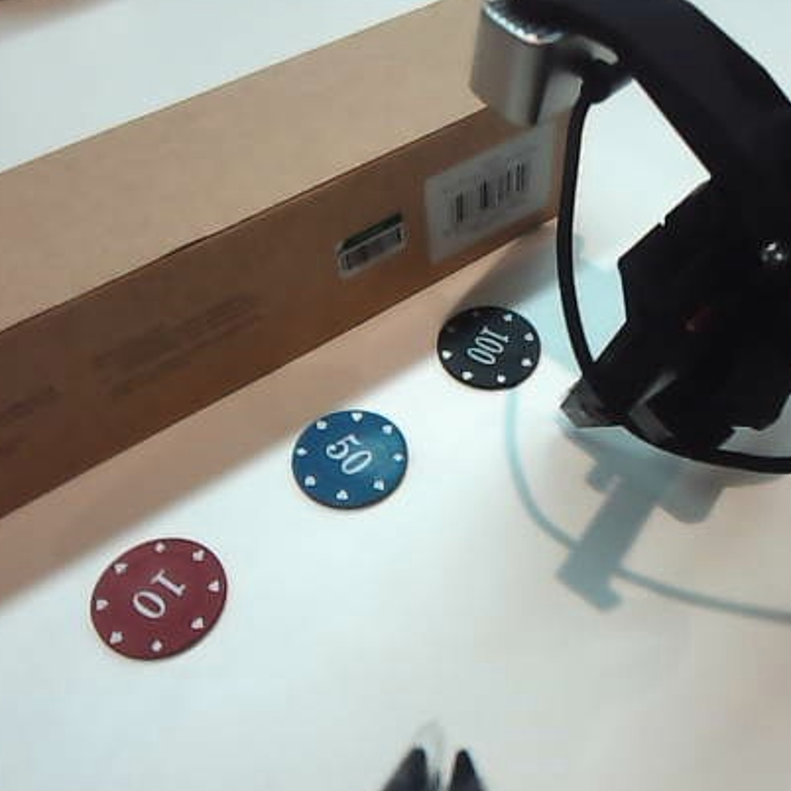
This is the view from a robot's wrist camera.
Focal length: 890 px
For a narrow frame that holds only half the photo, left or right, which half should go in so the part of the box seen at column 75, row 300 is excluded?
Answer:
right
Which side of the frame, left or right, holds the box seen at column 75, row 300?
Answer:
left
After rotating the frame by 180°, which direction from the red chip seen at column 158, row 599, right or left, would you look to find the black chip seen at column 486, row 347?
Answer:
left
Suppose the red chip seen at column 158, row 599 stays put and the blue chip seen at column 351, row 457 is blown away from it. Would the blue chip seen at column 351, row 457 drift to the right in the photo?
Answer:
yes
